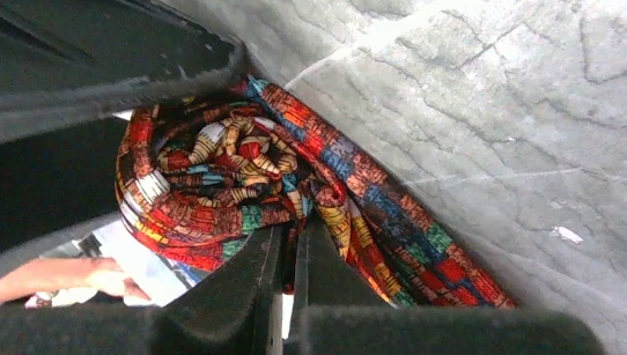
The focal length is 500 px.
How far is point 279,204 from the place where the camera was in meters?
0.13

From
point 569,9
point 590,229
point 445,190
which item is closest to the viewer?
point 569,9

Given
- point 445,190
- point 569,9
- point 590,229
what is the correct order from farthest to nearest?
point 445,190 → point 590,229 → point 569,9

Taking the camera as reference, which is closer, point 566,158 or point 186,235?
point 566,158

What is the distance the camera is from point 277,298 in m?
0.08

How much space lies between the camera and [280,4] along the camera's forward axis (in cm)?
10.8

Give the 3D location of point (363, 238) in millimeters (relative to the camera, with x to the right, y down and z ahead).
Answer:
(13, 15, 129)

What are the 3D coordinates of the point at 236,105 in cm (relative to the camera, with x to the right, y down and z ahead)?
(-2.0, -1.9, 13.3)

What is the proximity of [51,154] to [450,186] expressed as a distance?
0.453 ft

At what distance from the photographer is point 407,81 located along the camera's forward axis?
9.6 centimetres

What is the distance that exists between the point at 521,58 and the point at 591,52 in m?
0.01

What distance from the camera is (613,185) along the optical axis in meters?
0.08

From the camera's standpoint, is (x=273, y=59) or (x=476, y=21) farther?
(x=273, y=59)

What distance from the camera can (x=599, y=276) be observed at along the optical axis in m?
0.09

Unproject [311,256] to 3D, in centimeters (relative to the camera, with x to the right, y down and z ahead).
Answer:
(0.0, 1.6, 10.2)

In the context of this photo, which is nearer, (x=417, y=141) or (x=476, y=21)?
(x=476, y=21)

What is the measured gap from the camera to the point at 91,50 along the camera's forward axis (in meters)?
0.12

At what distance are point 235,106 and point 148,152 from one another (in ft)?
0.08

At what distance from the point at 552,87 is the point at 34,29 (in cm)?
10.6

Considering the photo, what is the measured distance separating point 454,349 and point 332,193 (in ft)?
0.32

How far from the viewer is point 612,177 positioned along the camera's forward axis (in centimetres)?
7.8

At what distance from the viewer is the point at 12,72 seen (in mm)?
108

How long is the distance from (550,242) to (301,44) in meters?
0.07
